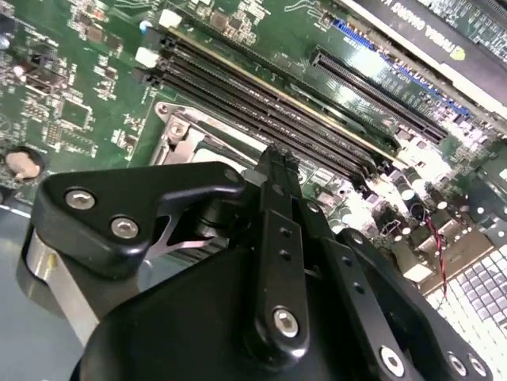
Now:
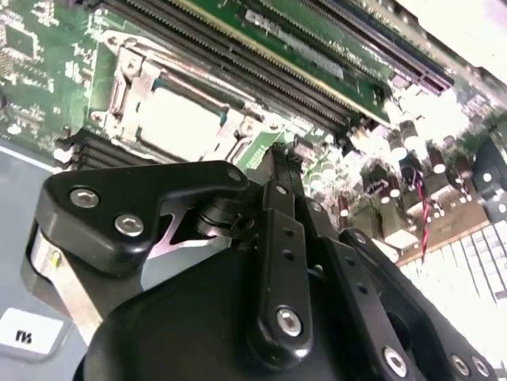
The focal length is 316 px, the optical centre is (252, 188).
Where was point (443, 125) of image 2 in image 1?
[441, 169]
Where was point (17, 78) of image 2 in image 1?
[61, 146]
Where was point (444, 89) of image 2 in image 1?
[441, 138]
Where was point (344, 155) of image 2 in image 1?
[365, 198]
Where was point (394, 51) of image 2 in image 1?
[401, 111]
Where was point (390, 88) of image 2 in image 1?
[396, 140]
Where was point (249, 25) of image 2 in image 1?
[296, 93]
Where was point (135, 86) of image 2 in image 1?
[179, 148]
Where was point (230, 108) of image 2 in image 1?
hidden
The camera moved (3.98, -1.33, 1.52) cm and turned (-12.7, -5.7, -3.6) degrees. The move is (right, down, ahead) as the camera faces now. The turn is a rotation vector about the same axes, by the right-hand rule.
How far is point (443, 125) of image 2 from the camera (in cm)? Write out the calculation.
Same point in image 1: (441, 169)
Lens distortion: small
Without the rotation = (441, 169) rotated by (12.7, 5.7, 3.6) degrees = (498, 107)
Disparity in x = 498 − 443 = 55 px
Pixels from centre = 498 − 252 = 246 px
Depth = (focal length × move right − pixels from centre × move ahead) / disparity = (316 × 3.98 − 246 × 1.52) / 55 = (1257.68 − 373.92) / 55 = 883.76 / 55 = 16.1 cm
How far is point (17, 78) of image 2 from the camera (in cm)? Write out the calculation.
Same point in image 1: (61, 146)
Lens distortion: small
Without the rotation = (61, 146) rotated by (12.7, 5.7, 3.6) degrees = (97, 64)
Disparity in x = 97 − 17 = 80 px
Pixels from centre = 97 − 252 = -155 px
Depth = (focal length × move right − pixels from centre × move ahead) / disparity = (316 × 3.98 − (-155) × 1.52) / 80 = (1257.68 − (-235.6)) / 80 = 1493.28 / 80 = 18.7 cm
